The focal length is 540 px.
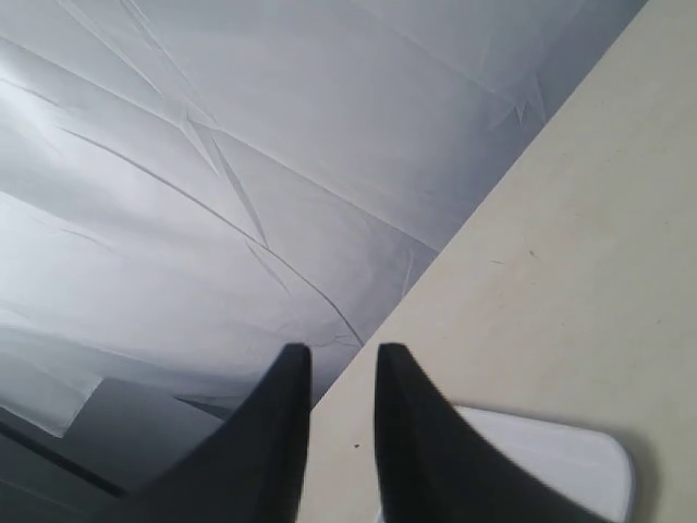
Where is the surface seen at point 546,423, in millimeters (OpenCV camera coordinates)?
(138, 127, 374)

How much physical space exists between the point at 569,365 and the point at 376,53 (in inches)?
19.58

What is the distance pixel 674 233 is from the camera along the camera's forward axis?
1.202 ft

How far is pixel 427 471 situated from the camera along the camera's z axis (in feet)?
0.23

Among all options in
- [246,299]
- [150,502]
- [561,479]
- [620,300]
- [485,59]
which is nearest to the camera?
[150,502]

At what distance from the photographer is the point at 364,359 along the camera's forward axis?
772 mm

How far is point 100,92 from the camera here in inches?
30.52

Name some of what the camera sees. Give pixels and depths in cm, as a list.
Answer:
- tray (583, 463): 33.3 cm

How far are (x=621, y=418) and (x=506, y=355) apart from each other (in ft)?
0.46

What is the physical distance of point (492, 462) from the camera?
74 millimetres

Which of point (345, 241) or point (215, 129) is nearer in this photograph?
point (215, 129)

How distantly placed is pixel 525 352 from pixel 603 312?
8.0cm

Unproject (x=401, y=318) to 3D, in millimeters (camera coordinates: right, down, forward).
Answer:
(75, 107, 727)

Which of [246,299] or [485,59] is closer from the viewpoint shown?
[485,59]

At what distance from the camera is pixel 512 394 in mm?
433

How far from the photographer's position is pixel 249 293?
3.088 ft

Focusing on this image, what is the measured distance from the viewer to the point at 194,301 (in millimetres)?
949

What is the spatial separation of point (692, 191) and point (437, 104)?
42.9cm
